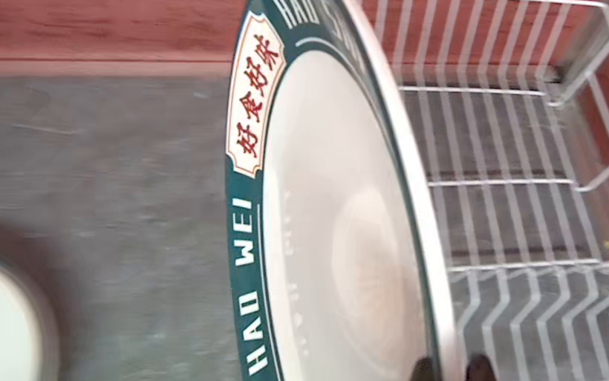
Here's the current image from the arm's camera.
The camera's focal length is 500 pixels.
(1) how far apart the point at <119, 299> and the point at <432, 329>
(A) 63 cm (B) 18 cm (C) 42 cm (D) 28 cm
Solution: (C) 42 cm
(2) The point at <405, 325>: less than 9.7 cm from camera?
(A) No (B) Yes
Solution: (A) No
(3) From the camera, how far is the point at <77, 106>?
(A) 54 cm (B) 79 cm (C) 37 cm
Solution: (A) 54 cm
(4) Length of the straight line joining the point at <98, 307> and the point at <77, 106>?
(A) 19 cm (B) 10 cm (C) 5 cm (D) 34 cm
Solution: (A) 19 cm
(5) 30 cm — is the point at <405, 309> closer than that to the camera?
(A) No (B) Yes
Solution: (B) Yes
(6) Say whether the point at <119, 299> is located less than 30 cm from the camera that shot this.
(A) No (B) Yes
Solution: (A) No
